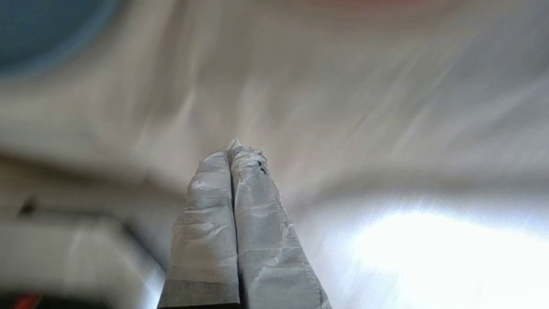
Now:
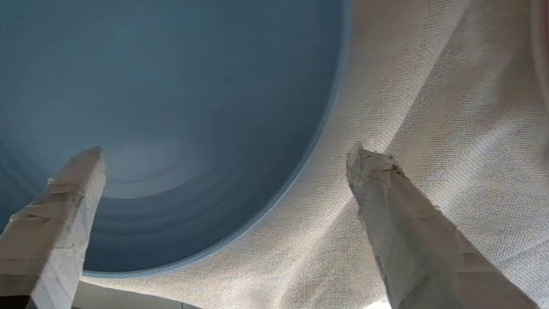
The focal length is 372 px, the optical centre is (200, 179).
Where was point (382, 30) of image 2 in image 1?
out of view
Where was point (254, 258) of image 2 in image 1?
[102, 70]
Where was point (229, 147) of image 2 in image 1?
[84, 6]
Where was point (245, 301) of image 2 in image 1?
[101, 111]
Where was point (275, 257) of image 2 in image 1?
[115, 68]
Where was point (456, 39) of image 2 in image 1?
out of view
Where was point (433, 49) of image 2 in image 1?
out of view
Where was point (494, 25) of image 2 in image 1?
out of view
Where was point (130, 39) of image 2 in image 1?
out of view
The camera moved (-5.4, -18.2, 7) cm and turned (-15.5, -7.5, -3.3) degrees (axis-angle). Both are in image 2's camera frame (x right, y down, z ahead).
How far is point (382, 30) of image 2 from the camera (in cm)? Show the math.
In image 1: out of view, so can't triangulate
Depth by eye ≈ 13.0 cm
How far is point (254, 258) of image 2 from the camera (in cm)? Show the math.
In image 1: (102, 70)
Lens distortion: small
With the camera's turn undone = (102, 70) rotated by (15.5, 7.5, 3.3) degrees = (154, -52)
Parallax in y = -52 - 258 = -310 px
Pixels from centre = -52 - 179 = -231 px
Depth = (focal length * move down - pixels from centre * move ahead) / parallax = (372 * (-18.2) - (-231) * 7) / (-310) = (-6770.4 - (-1617)) / (-310) = -5153.4 / (-310) = 16.6 cm
